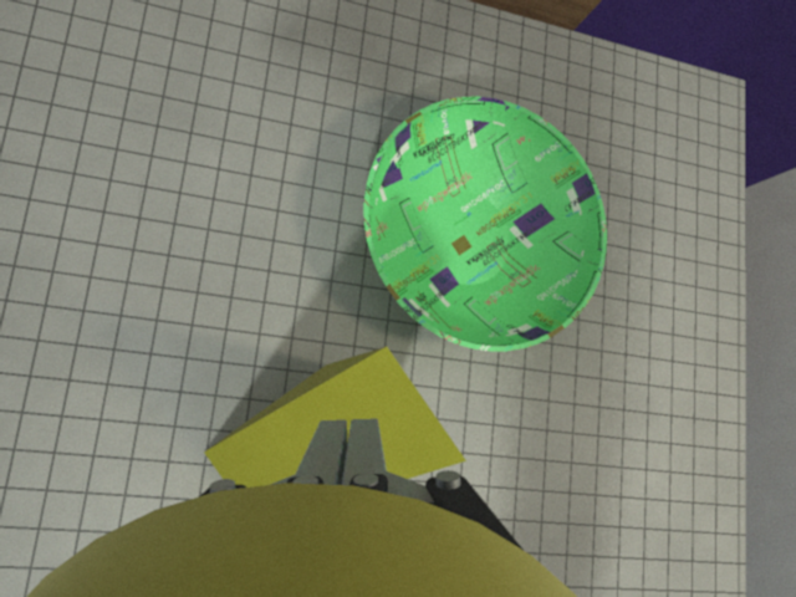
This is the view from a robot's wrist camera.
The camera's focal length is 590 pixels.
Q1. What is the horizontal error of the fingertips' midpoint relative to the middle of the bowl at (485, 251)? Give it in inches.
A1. About 8.0 inches

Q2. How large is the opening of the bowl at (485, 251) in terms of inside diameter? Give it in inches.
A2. About 7.3 inches

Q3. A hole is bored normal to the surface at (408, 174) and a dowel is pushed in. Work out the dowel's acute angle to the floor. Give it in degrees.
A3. About 50 degrees

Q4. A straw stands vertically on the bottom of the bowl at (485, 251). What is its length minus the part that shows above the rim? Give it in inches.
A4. About 2.0 inches

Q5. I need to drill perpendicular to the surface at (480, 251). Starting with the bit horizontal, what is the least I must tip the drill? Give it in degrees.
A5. About 90 degrees

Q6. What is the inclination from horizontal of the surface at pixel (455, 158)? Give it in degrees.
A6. About 38 degrees

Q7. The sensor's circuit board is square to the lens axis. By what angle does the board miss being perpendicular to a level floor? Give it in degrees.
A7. About 72 degrees

